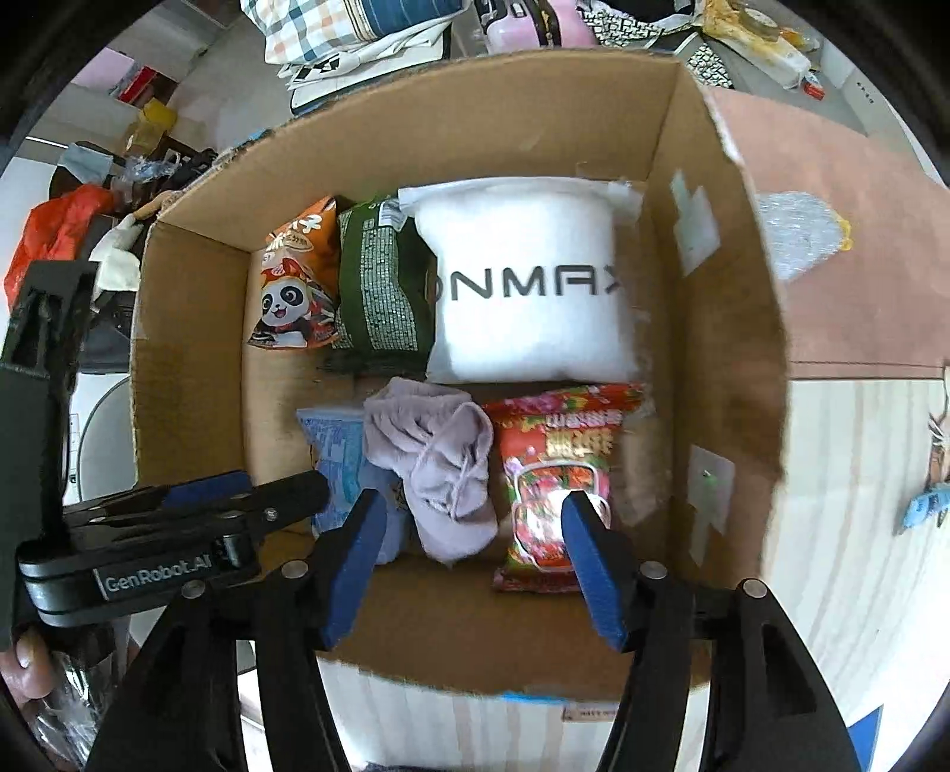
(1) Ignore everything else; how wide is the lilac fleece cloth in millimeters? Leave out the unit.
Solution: 50
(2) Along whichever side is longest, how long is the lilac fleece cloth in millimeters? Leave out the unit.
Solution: 97
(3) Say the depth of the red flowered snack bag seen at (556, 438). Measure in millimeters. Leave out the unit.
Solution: 170
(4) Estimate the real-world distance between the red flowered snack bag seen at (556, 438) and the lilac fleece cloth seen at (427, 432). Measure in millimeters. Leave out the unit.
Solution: 61
